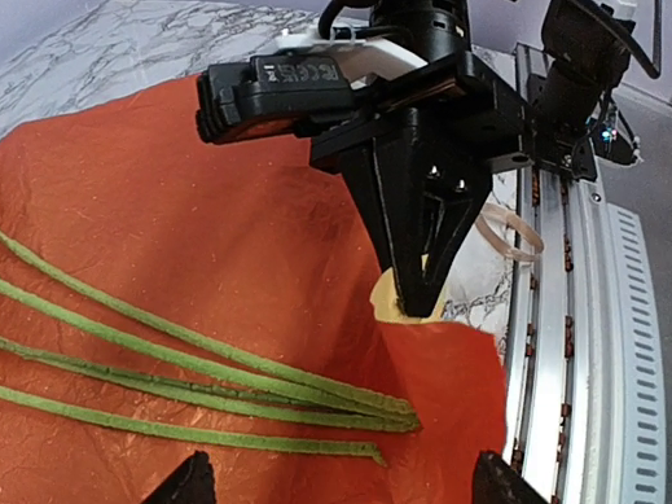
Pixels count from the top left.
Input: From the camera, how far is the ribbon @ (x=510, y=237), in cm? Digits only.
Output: 31.2
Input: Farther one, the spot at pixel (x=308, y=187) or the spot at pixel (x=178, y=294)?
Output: spot at pixel (x=308, y=187)
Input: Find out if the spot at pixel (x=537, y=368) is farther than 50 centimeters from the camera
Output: no
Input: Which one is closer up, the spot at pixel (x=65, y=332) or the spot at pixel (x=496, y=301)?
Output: spot at pixel (x=65, y=332)
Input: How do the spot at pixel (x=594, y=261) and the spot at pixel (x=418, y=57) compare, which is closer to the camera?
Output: spot at pixel (x=418, y=57)
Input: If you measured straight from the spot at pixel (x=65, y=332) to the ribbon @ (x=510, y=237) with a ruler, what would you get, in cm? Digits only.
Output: 31.9
